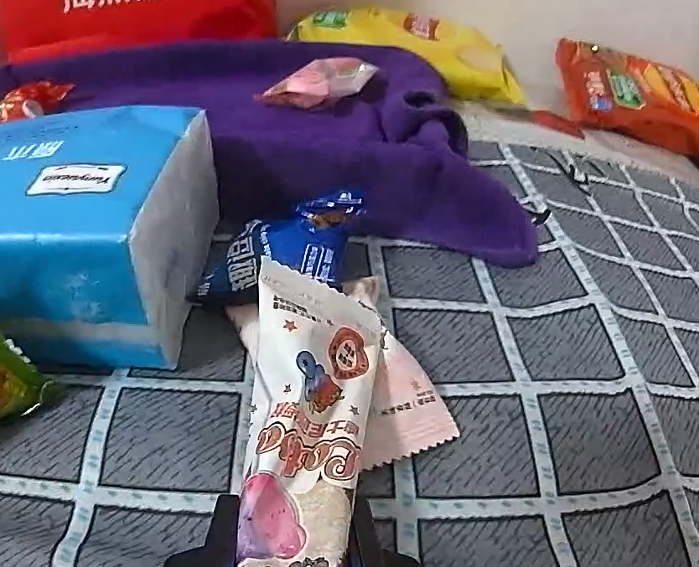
So how much further back is the purple towel near (366, 145) than the blue tissue pack near (30, 213), then?
A) 4.6 centimetres B) 8.1 centimetres
Answer: B
Taking depth into account, what's the distance between the pink bear near (312, 381) and the blue tissue pack near (30, 213)?
A) 3.2 centimetres B) 8.7 centimetres C) 5.3 centimetres
Answer: B
How far off is the surface at (93, 496) from the surface at (351, 483)?
A) 12.0 centimetres B) 34.5 centimetres C) 7.1 centimetres D) 20.4 centimetres
Answer: C
Note to self: check how much farther the checked bedspread near (575, 397) is from the camera than the pink bear near (312, 381).
A) 4.4 centimetres B) 3.1 centimetres
Answer: A
Range to the surface at (4, 180)?
A) 5.9 centimetres B) 2.8 centimetres C) 27.6 centimetres D) 12.8 centimetres
Answer: D
